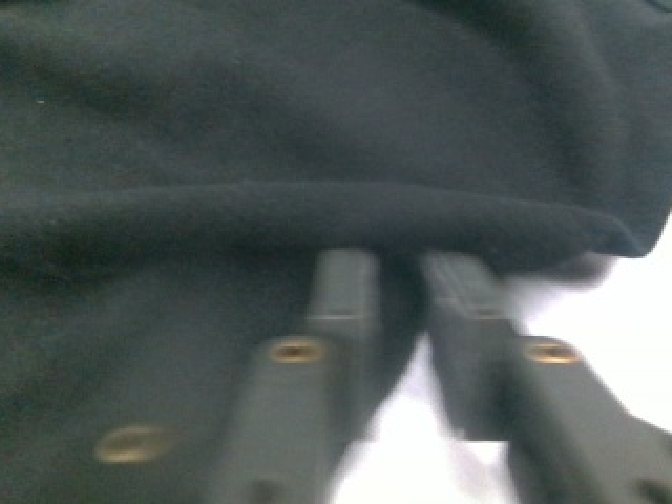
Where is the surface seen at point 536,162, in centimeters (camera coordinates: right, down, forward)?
(7.4, -3.3, 16.4)

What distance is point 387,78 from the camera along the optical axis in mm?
176

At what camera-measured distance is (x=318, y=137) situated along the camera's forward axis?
170mm

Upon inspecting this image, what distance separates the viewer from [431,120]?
170 millimetres

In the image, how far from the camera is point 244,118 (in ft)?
0.569

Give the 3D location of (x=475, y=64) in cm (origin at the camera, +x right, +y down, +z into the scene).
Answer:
(5.4, -7.3, 17.4)

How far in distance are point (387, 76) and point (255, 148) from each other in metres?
0.058

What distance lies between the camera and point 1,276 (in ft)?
0.487

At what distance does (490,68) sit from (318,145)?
0.073 m

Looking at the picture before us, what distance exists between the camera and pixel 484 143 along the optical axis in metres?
0.167

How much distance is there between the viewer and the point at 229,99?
17.5 centimetres

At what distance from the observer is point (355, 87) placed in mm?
175

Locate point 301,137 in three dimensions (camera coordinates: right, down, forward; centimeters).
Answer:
(-1.3, -4.3, 17.1)

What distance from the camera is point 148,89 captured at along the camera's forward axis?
0.176 m
